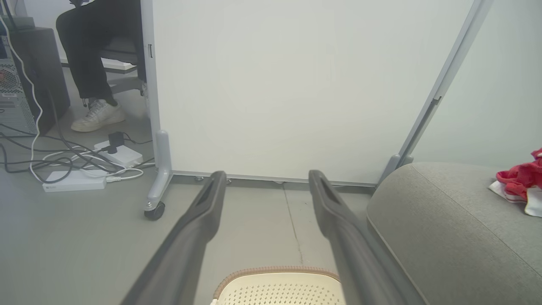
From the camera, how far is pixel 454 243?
1.340 ft

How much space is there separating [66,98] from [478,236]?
183.9cm

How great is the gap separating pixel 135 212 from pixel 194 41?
56.5 cm

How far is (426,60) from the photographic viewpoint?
68.4cm

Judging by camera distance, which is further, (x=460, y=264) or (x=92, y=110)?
(x=92, y=110)

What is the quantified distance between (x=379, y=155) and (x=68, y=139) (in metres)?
1.44

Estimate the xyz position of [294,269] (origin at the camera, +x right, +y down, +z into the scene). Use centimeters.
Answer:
(5.1, 25.3, 42.4)

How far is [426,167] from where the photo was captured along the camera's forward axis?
0.56 meters

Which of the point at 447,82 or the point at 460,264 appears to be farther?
the point at 447,82

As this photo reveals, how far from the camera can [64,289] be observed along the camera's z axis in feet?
1.45

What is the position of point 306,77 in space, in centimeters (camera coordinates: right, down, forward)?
(11.8, -22.1, 66.0)

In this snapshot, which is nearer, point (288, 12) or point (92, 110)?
point (288, 12)

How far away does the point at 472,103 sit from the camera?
80.0cm

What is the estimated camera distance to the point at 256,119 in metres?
0.72

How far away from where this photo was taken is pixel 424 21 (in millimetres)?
613

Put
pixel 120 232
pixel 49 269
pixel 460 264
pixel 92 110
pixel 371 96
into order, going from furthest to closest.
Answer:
1. pixel 92 110
2. pixel 371 96
3. pixel 120 232
4. pixel 49 269
5. pixel 460 264

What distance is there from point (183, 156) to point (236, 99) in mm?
290

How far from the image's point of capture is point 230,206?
76.4 centimetres

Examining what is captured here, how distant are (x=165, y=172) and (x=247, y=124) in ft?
1.11

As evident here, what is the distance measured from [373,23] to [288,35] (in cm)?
25.7

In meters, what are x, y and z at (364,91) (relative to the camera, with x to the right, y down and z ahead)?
(0.331, -0.192, 0.715)

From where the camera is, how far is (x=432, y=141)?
0.88m

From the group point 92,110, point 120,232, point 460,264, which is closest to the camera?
point 460,264
